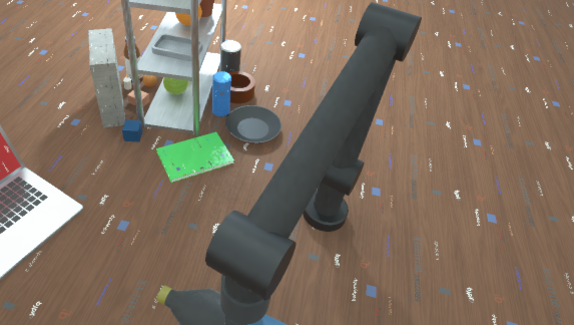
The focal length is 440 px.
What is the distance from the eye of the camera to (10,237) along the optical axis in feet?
3.000

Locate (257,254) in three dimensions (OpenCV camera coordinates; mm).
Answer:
(-36, 110, 530)

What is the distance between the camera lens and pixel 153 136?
120.3 centimetres

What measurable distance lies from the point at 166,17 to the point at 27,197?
652 millimetres

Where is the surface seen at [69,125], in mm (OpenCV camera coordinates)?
(-624, -104, 1188)

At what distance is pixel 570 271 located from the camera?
3.570 feet

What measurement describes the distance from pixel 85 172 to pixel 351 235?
2.256ft

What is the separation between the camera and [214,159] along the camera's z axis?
115.8 centimetres

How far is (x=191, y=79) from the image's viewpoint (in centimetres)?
109.4

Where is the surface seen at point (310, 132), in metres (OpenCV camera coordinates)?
(0.032, -0.043, 0.640)

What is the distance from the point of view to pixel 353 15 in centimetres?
184.3

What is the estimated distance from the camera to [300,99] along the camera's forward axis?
1404 mm

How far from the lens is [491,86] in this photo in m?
1.586

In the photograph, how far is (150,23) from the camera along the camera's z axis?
1619 mm
